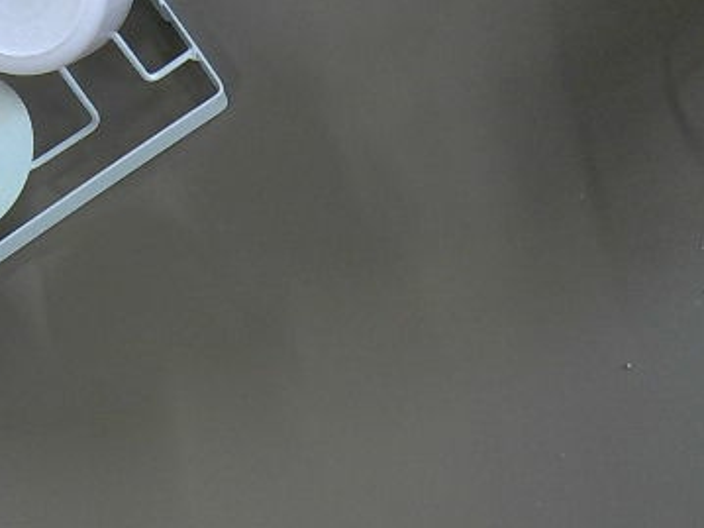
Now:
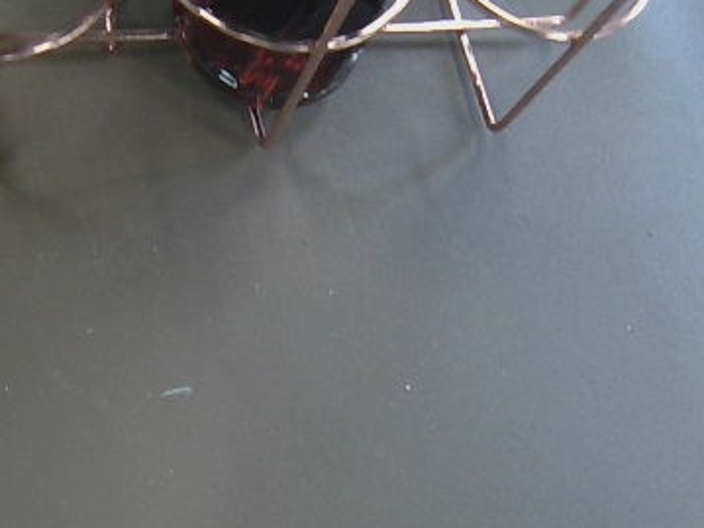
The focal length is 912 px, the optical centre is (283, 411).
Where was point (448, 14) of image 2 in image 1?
out of view
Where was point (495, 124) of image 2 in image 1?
out of view
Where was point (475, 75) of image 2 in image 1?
out of view
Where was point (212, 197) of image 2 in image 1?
out of view
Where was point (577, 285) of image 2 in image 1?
out of view
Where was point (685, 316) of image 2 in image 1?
out of view
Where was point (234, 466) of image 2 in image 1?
out of view
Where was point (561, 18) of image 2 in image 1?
out of view
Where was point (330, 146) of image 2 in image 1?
out of view
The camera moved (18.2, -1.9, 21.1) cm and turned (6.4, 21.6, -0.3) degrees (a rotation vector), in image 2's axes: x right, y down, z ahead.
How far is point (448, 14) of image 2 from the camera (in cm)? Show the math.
In image 1: out of view, so can't triangulate
Depth ≈ 34.6 cm
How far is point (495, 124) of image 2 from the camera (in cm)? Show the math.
In image 1: out of view, so can't triangulate
Depth ≈ 33.4 cm
